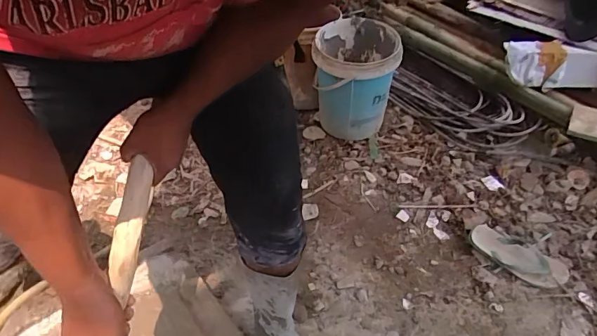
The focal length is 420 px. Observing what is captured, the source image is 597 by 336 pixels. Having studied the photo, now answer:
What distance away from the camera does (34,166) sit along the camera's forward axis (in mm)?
411

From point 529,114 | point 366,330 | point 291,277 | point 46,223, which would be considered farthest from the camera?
point 529,114

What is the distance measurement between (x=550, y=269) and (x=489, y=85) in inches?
33.74

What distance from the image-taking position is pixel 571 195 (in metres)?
1.401

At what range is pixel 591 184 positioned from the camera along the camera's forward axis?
1415 millimetres

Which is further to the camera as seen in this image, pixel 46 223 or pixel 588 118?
pixel 588 118

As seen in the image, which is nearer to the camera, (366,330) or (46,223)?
(46,223)

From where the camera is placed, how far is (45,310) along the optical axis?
97.4 cm

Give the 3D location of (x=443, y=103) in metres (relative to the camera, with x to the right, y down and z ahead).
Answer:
(0.596, -0.264, 1.734)

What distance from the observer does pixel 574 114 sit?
4.619 feet

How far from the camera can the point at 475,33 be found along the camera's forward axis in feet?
6.718

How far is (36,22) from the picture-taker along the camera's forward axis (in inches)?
11.05

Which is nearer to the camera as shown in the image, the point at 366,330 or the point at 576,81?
the point at 366,330

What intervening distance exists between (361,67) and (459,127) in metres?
0.489

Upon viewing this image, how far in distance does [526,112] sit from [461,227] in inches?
23.29

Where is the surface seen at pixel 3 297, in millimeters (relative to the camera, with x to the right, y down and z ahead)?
(-782, 343, 1117)

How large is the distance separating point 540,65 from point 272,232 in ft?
4.539

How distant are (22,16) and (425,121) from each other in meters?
1.542

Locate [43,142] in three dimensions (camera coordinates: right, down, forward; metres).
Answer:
(-0.257, -0.026, 0.424)

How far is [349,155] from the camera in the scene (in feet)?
5.186

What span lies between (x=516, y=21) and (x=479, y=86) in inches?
13.53

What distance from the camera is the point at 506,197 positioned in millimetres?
1391

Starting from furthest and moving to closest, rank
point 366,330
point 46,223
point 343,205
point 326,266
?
point 343,205 → point 326,266 → point 366,330 → point 46,223
